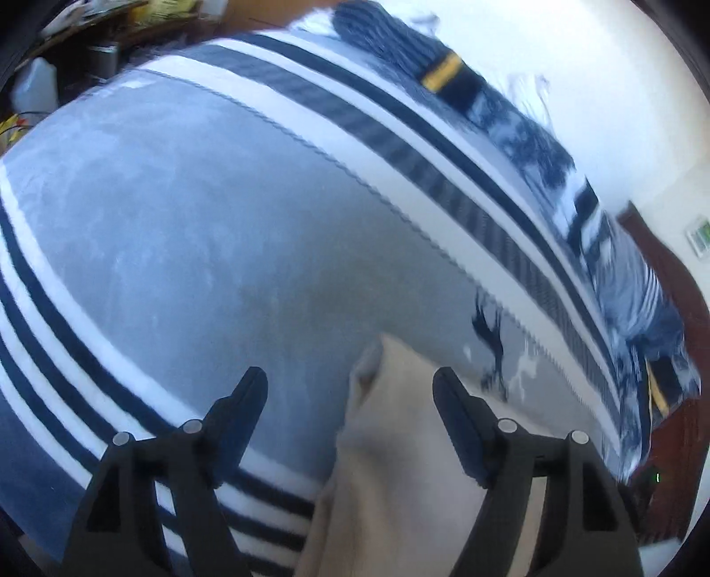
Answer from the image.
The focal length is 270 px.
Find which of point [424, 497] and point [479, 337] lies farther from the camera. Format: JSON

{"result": "point [479, 337]"}

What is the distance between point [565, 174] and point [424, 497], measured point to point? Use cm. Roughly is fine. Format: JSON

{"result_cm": 96}

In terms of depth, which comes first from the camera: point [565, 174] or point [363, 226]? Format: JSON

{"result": "point [363, 226]"}

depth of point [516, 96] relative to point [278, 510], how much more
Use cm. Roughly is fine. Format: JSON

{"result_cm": 55}

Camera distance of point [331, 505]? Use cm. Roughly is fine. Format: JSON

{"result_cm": 12}

